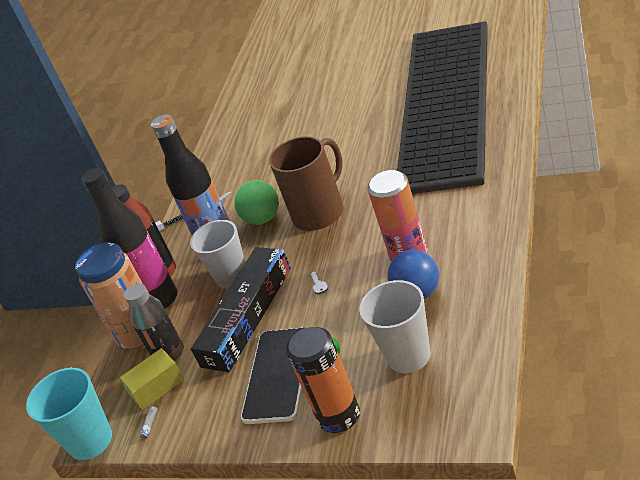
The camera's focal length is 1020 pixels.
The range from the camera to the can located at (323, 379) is 1.13 metres.
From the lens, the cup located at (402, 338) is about 1.19 metres away.
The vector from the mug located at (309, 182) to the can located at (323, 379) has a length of 0.38 metres.
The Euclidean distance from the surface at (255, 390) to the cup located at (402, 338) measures 0.21 metres.
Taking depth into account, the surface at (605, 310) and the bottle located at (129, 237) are 1.37 metres apart.
